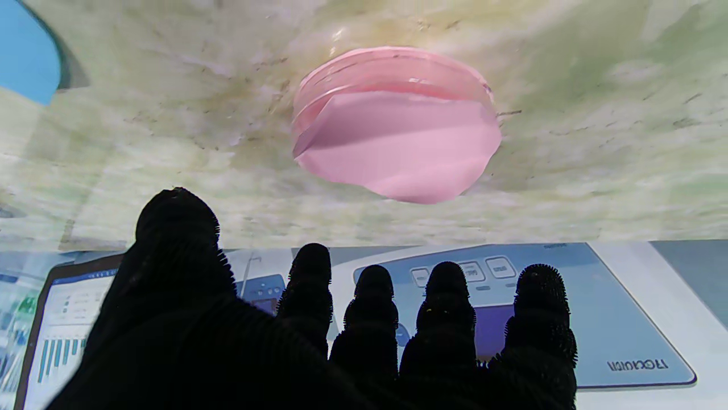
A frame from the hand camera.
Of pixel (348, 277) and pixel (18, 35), pixel (348, 277) is higher.
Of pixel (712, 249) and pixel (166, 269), pixel (712, 249) is lower.
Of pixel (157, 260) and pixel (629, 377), pixel (157, 260) is lower.
